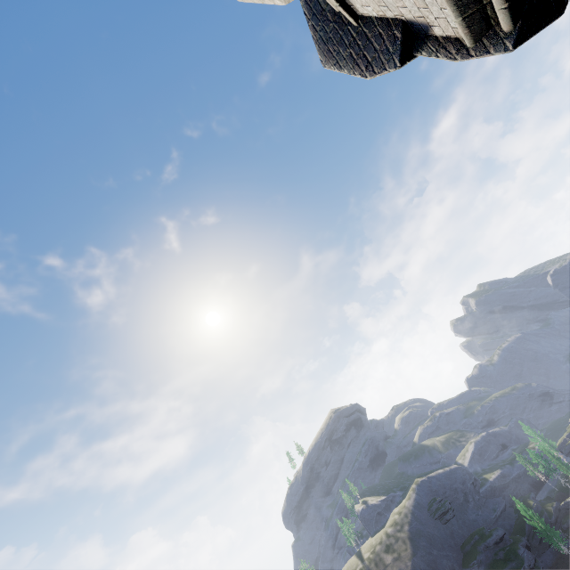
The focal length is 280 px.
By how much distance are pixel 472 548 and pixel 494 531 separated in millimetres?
7375

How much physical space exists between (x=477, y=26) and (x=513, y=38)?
40 centimetres

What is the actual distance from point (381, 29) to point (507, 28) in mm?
1590

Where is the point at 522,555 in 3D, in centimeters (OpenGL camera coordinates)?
(5616, -6396, -6744)

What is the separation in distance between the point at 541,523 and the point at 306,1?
11142 cm

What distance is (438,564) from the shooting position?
7456cm

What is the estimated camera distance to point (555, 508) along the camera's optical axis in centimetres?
7856

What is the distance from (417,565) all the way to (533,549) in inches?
1238

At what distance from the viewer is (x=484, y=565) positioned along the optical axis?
70.3 m

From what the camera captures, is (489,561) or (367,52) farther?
(489,561)

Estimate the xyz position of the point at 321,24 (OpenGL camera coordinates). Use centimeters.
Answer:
(60, 431, -471)

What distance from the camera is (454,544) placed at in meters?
78.6

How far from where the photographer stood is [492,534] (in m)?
72.6

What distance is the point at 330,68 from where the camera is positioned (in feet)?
16.8

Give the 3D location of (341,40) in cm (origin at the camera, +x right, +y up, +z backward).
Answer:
(91, 393, -459)

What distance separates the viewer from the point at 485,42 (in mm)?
3316

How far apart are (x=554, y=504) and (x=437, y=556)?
36234 millimetres

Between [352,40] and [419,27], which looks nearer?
[419,27]

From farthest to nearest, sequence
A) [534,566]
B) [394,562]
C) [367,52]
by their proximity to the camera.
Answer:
[394,562] → [534,566] → [367,52]

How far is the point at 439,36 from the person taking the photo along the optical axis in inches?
144

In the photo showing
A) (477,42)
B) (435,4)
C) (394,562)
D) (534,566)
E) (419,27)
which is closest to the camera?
(435,4)

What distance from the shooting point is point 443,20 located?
3.29 meters

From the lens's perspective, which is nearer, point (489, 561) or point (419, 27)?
point (419, 27)
